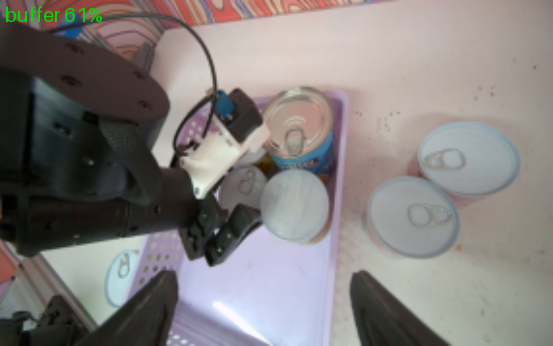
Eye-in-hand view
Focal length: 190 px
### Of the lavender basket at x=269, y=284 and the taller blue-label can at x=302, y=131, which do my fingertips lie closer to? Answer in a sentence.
Of the two candidates, the lavender basket at x=269, y=284 and the taller blue-label can at x=302, y=131, the one nearest the TCP is the taller blue-label can.

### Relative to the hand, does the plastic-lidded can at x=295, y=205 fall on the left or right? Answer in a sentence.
Relative to my fingers, the plastic-lidded can at x=295, y=205 is on my right.

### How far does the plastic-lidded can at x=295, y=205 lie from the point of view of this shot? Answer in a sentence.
The depth at the plastic-lidded can at x=295, y=205 is 212 mm.

